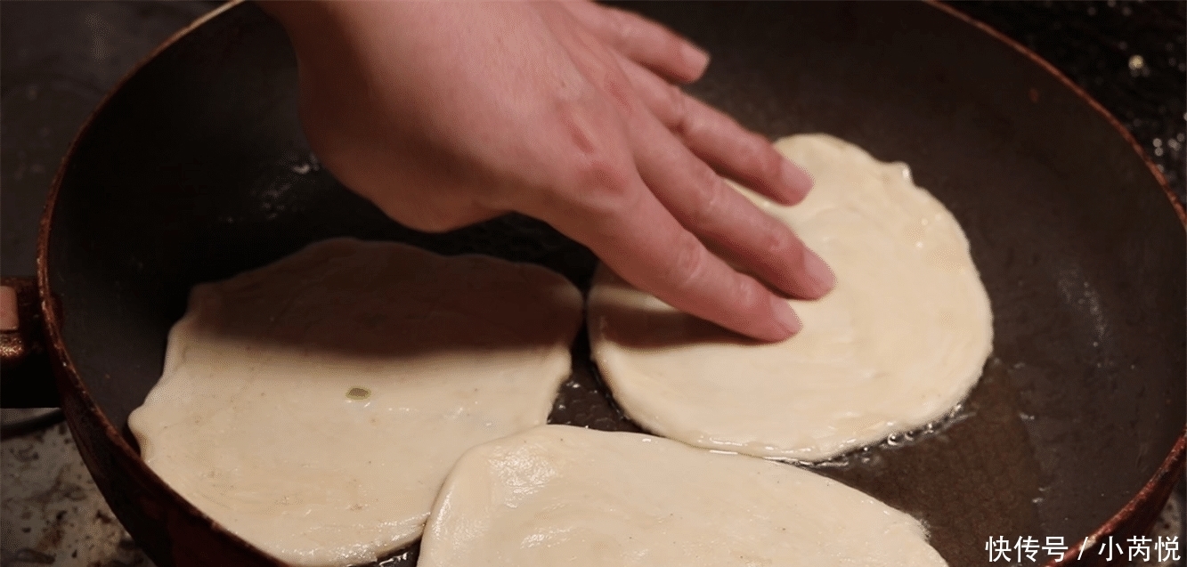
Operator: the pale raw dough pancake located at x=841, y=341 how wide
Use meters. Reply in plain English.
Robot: Something like 0.120 meters.
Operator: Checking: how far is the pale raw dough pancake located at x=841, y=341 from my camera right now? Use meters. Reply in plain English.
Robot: That's 0.507 meters.
